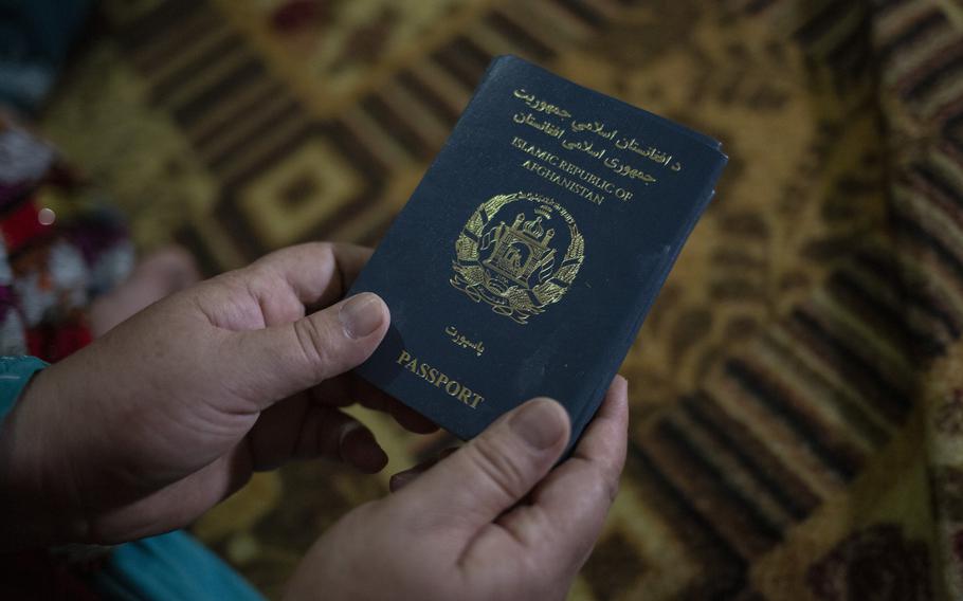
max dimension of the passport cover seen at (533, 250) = 120 mm.
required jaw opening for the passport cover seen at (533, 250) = 85 mm.
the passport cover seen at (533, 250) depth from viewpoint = 327 mm.
